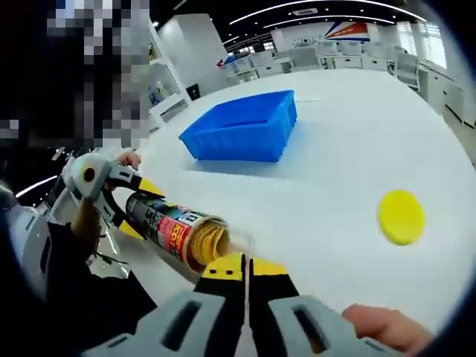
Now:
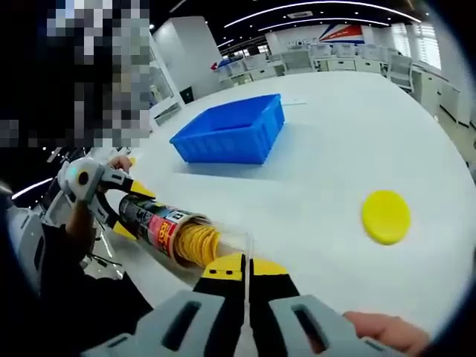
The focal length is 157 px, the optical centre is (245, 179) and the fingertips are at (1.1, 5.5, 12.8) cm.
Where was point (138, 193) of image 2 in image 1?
[147, 192]
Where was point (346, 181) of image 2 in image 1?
[362, 181]
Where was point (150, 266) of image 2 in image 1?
[157, 266]
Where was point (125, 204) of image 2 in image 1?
[133, 202]
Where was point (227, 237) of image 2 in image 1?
[239, 237]
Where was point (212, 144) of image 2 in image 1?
[224, 141]
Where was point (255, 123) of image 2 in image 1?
[270, 120]
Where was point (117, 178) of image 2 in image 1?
[125, 175]
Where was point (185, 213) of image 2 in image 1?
[200, 214]
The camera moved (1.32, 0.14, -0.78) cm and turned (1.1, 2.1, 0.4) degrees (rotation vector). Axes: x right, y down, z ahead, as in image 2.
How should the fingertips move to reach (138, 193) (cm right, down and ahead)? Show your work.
In image 1: (147, 192)
Lens distortion: too large to triangulate
Estimated depth ≈ 21.3 cm
Right of the camera ≈ -17.5 cm
Down from the camera ≈ 2.4 cm
Offset = (right, down, depth) − fingertips = (-17.5, 2.4, 21.3) − (1.1, 5.5, 12.8) = (-18.6, -3.1, 8.5) cm
Between the fingers? no
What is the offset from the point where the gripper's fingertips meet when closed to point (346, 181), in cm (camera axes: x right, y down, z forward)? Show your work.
In image 1: (362, 181)
Lens distortion: too large to triangulate
Estimated depth ≈ 18.4 cm
Right of the camera ≈ 13.9 cm
Down from the camera ≈ 0.4 cm
Offset = (right, down, depth) − fingertips = (13.9, 0.4, 18.4) − (1.1, 5.5, 12.8) = (12.8, -5.1, 5.6) cm
Between the fingers? no
